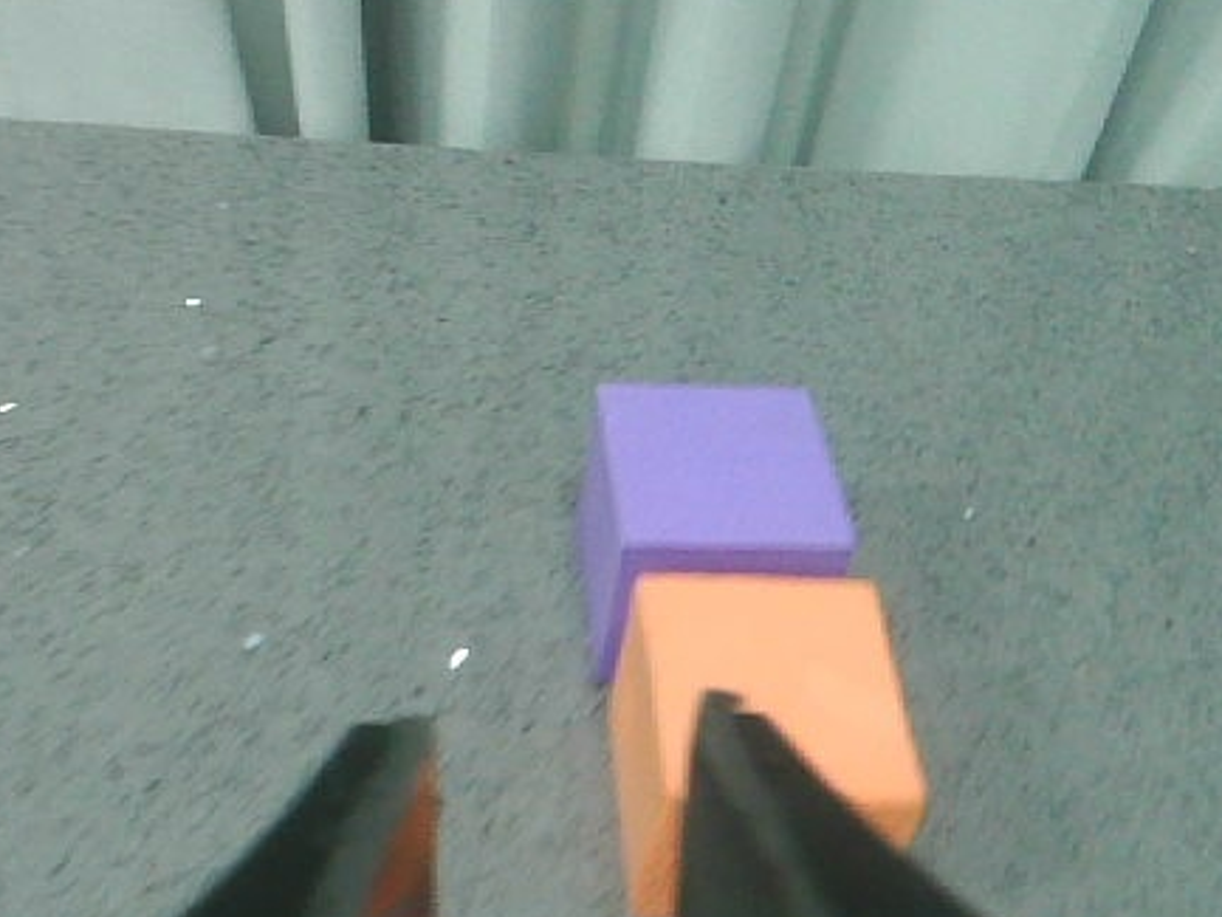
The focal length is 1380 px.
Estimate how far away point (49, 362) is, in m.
0.46
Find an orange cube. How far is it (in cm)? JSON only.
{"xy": [794, 644], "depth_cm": 32.5}
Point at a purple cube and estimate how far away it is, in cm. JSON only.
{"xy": [706, 478], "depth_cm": 36.2}
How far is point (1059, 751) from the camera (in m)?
0.38
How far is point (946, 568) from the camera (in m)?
0.43
